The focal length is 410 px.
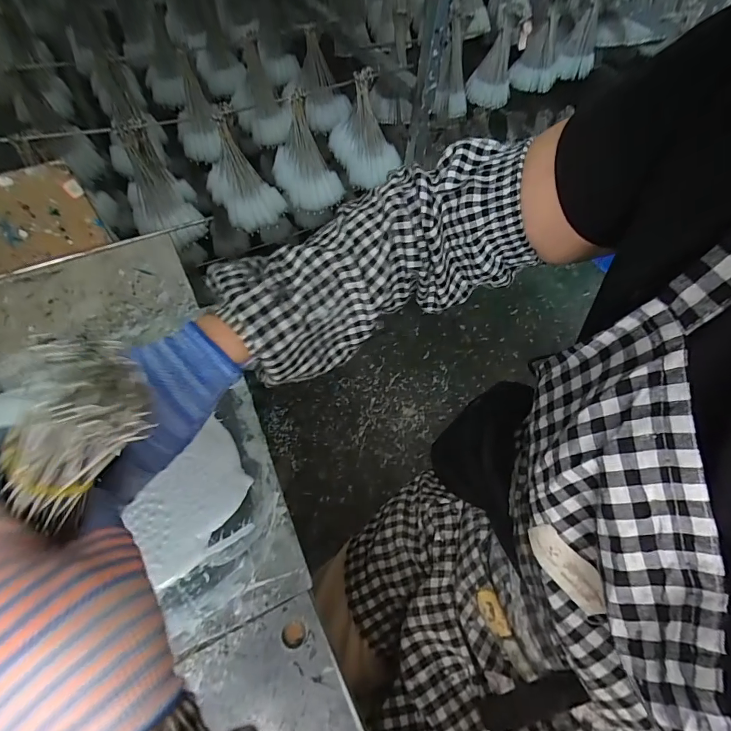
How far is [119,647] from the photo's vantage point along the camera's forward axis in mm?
161

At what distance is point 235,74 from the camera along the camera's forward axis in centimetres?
94.8

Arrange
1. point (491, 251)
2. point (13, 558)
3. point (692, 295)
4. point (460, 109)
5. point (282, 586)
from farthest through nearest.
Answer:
point (460, 109)
point (282, 586)
point (491, 251)
point (692, 295)
point (13, 558)

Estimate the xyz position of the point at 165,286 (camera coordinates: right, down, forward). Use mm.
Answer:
(-259, -102, 531)

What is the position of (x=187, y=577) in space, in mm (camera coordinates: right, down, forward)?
(-157, 186, 361)

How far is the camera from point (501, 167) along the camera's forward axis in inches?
11.64

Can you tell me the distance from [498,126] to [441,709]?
4.697ft

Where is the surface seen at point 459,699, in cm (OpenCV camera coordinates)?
(9.0, 31.9, 39.2)

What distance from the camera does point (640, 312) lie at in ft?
0.719

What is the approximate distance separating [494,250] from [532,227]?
3.4cm

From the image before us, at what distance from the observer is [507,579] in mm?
386

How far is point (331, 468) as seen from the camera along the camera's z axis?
111.5cm

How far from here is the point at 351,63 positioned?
1.011 m

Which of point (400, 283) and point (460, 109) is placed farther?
point (460, 109)

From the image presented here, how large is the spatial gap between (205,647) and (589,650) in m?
0.290

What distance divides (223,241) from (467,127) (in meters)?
0.898

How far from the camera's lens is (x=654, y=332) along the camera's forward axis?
0.698ft

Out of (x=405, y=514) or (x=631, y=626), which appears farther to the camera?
(x=405, y=514)

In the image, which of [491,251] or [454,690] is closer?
[491,251]

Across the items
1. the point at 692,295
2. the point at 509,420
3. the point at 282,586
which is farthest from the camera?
the point at 509,420

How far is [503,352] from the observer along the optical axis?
4.368ft

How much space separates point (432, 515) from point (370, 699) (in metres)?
0.212
